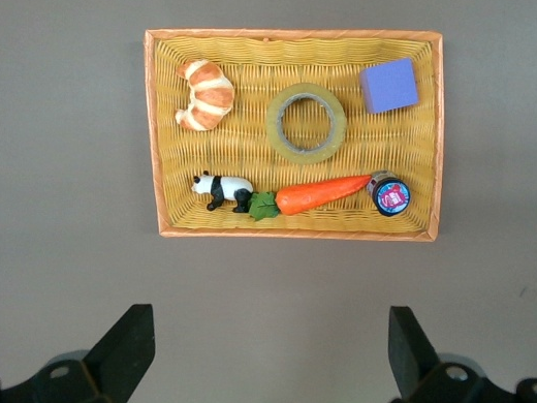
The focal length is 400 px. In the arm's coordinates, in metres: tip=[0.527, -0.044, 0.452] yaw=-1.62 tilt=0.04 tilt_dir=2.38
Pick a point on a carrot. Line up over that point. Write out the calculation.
Carrot: pixel (294, 199)
Spot straight below the gripper: (297, 186)
Offset right in the picture ≈ -0.005 m
Offset up in the picture ≈ -0.018 m
Picture right, in the arm's axes = (cos(yaw), sin(yaw)) = (cos(-1.62), sin(-1.62)) = (-0.049, -0.999)
Picture up, in the arm's axes = (-sin(yaw), cos(yaw)) = (0.999, -0.049)
Move = offset right × picture right + offset up × picture up = -0.005 × (-0.049, -0.999) + (-0.018) × (0.999, -0.049) = (-0.018, 0.006) m
Goal = tip + move = (0.527, -0.044) + (-0.018, 0.006) = (0.509, -0.038) m
Length of the move = √((-0.018)² + 0.006²) = 0.019 m
Lined up before moving (within 0.02 m)? 0.019 < 0.02, so yes
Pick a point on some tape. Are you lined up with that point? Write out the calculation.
Tape: pixel (301, 91)
Spot straight below the gripper: (297, 186)
Offset right in the picture ≈ 0.007 m
Offset up in the picture ≈ 0.136 m
Picture right, in the arm's axes = (cos(yaw), sin(yaw)) = (cos(-1.62), sin(-1.62)) = (-0.049, -0.999)
Picture up, in the arm's axes = (-sin(yaw), cos(yaw)) = (0.999, -0.049)
Move = offset right × picture right + offset up × picture up = 0.007 × (-0.049, -0.999) + 0.136 × (0.999, -0.049) = (0.136, -0.014) m
Goal = tip + move = (0.527, -0.044) + (0.136, -0.014) = (0.663, -0.058) m
Length of the move = √(0.136² + (-0.014)²) = 0.137 m
Lined up (within 0.02 m)? 0.137 ≥ 0.02, so no
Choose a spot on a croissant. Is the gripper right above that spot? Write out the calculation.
Croissant: pixel (212, 91)
Spot straight below the gripper: (297, 186)
Offset right in the picture ≈ -0.114 m
Offset up in the picture ≈ 0.138 m
Picture right, in the arm's axes = (cos(yaw), sin(yaw)) = (cos(-1.62), sin(-1.62)) = (-0.049, -0.999)
Picture up, in the arm's axes = (-sin(yaw), cos(yaw)) = (0.999, -0.049)
Move = offset right × picture right + offset up × picture up = -0.114 × (-0.049, -0.999) + 0.138 × (0.999, -0.049) = (0.143, 0.107) m
Goal = tip + move = (0.527, -0.044) + (0.143, 0.107) = (0.670, 0.063) m
Length of the move = √(0.143² + 0.107²) = 0.179 m
Lined up (within 0.02 m)? 0.179 ≥ 0.02, so no
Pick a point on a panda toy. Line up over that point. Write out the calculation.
Panda toy: pixel (237, 189)
Spot straight below the gripper: (297, 186)
Offset right in the picture ≈ -0.088 m
Offset up in the picture ≈ -0.001 m
Picture right, in the arm's axes = (cos(yaw), sin(yaw)) = (cos(-1.62), sin(-1.62)) = (-0.049, -0.999)
Picture up, in the arm's axes = (-sin(yaw), cos(yaw)) = (0.999, -0.049)
Move = offset right × picture right + offset up × picture up = -0.088 × (-0.049, -0.999) + (-0.001) × (0.999, -0.049) = (0.003, 0.088) m
Goal = tip + move = (0.527, -0.044) + (0.003, 0.088) = (0.530, 0.044) m
Length of the move = √(0.003² + 0.088²) = 0.088 m
Lined up before moving (within 0.02 m)? 0.088 ≥ 0.02, so no
